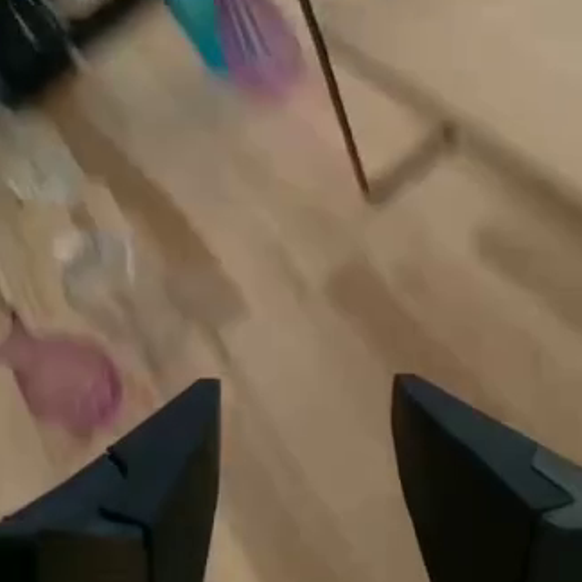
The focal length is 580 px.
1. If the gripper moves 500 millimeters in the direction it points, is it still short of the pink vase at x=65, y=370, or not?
no
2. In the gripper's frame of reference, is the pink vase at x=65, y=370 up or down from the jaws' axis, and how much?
down: 115 millimeters
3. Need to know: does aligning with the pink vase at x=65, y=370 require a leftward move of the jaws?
yes
